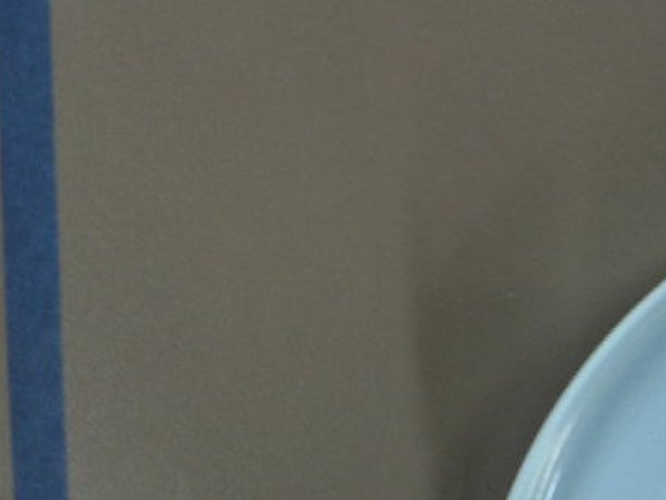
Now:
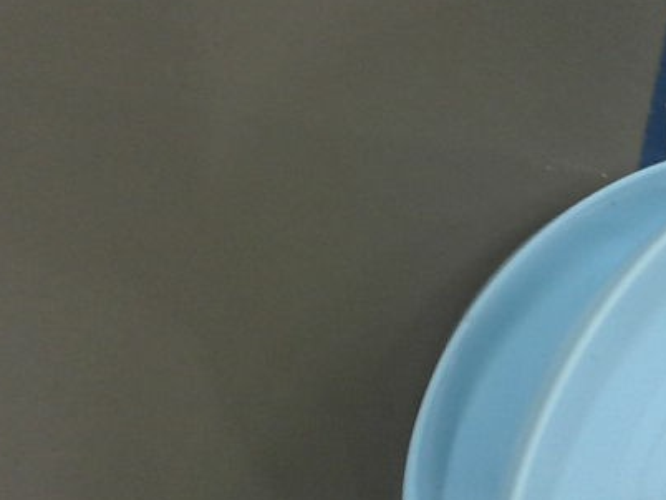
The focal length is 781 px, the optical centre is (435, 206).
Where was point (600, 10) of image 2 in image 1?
out of view
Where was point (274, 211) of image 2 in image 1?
out of view
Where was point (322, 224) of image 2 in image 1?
out of view
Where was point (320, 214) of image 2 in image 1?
out of view
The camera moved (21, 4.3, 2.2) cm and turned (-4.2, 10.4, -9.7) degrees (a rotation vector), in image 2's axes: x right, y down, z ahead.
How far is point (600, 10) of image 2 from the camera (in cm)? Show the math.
In image 1: out of view, so can't triangulate
Depth ≈ 22.3 cm
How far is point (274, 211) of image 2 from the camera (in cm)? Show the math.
In image 1: out of view, so can't triangulate
Depth ≈ 20.8 cm
